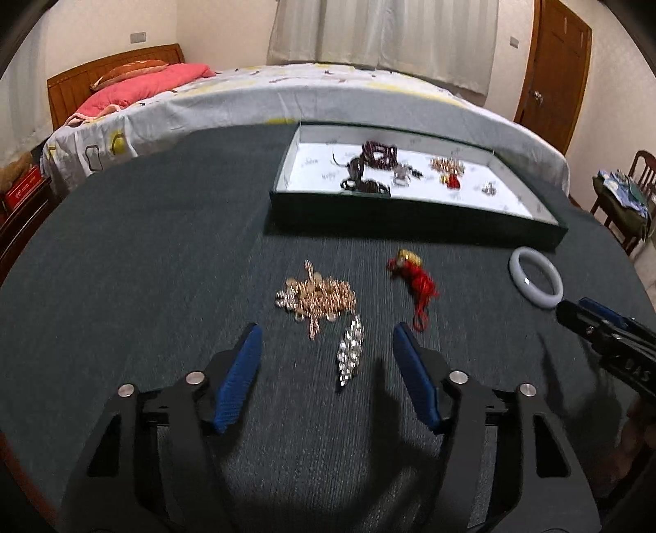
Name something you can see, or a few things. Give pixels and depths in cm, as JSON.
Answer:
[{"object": "shallow green tray", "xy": [414, 219], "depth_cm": 19.3}, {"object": "dark desk", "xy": [135, 254], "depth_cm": 17.3}, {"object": "red tasselled charm", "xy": [414, 283], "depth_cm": 16.0}]

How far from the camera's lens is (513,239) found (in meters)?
0.205

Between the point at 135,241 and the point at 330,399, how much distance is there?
0.213 meters

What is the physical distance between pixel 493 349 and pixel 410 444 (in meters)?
0.084

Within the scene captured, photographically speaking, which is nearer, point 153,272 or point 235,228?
point 153,272

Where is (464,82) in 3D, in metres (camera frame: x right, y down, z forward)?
(1.001, -1.342, 1.298)

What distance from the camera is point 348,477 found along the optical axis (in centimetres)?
8.7

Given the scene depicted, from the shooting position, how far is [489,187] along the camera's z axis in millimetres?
275

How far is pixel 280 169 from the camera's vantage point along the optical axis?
0.217 metres

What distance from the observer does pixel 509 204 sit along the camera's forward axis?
0.871 feet

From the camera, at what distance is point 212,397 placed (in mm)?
66

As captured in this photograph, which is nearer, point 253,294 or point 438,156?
point 253,294

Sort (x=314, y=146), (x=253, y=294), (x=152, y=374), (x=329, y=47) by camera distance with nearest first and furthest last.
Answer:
(x=152, y=374)
(x=253, y=294)
(x=314, y=146)
(x=329, y=47)

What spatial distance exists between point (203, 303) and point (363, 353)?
104 millimetres

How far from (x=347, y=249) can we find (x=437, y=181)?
17.4 cm

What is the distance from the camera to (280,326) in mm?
143

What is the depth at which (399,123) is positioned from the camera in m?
0.476

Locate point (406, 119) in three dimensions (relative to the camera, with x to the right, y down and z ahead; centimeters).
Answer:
(17.1, -31.7, 47.0)
